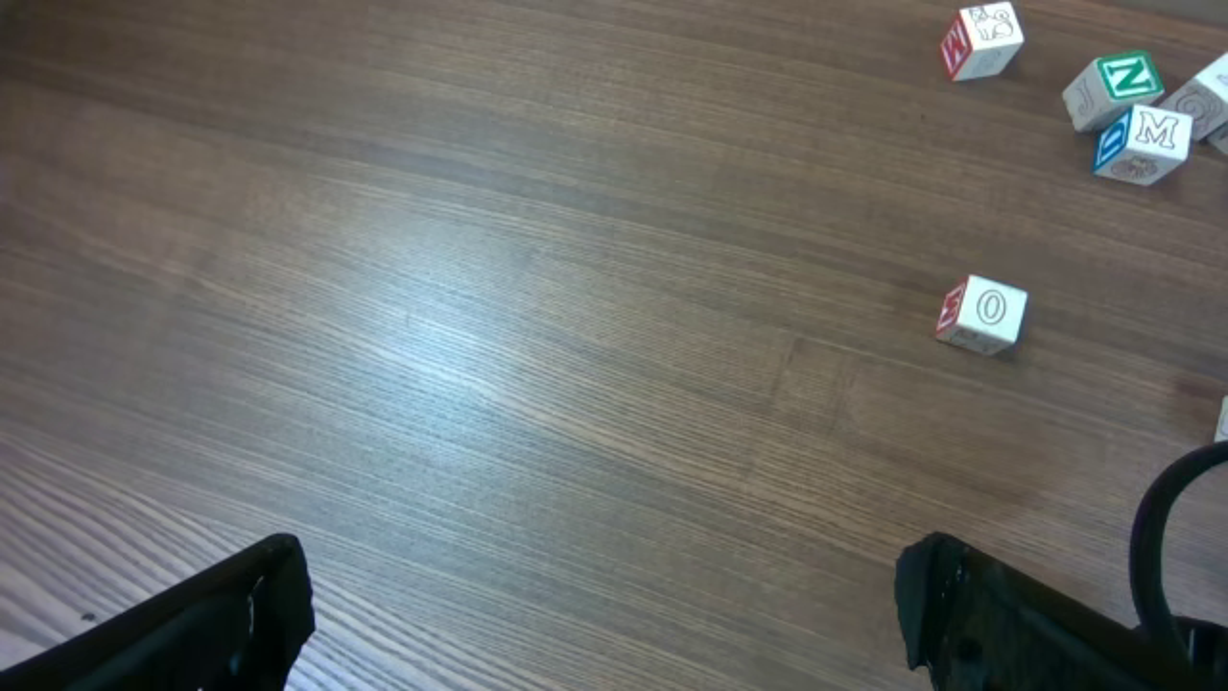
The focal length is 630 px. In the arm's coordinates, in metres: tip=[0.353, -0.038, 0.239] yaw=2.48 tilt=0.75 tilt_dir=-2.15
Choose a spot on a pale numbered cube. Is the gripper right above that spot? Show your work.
Pale numbered cube: at (1144, 141)
Where the gripper would land: (646, 545)
Gap right in the picture ≈ 0.278 m
Gap up in the picture ≈ 0.216 m
Picture right, in the arm's axes = (cos(yaw), sin(yaw)) = (cos(2.48), sin(2.48)) = (-0.789, 0.614)
Picture up, in the arm's axes = (-sin(yaw), cos(yaw)) = (-0.614, -0.789)
Move = gap right × picture right + gap up × picture up = 0.278 × (-0.789, 0.614) + 0.216 × (-0.614, -0.789) = (-0.352, 0.000) m
Target = tip + move = (0.353, -0.038) + (-0.352, 0.000) = (0.001, -0.038) m
Length of the move = √((-0.352)² + 0.000²) = 0.352 m
Lined up (within 0.02 m)? 0.352 ≥ 0.02, so no
